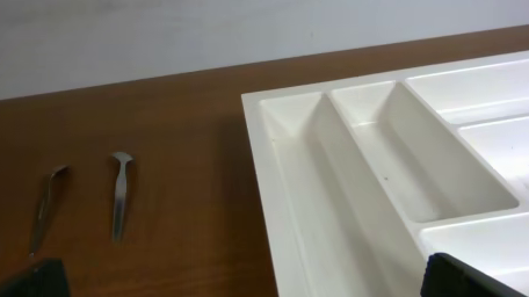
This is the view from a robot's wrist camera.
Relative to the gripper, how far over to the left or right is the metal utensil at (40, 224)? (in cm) left by 19.7
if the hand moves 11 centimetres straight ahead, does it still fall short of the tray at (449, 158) yes
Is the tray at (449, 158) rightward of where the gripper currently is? yes
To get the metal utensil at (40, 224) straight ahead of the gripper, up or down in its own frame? down
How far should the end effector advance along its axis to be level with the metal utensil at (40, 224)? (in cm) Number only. 21.1
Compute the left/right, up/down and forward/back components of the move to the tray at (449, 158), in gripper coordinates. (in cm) right by 18.0 / down by 8.8 / forward by 22.5
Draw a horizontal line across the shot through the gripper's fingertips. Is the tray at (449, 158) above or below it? above
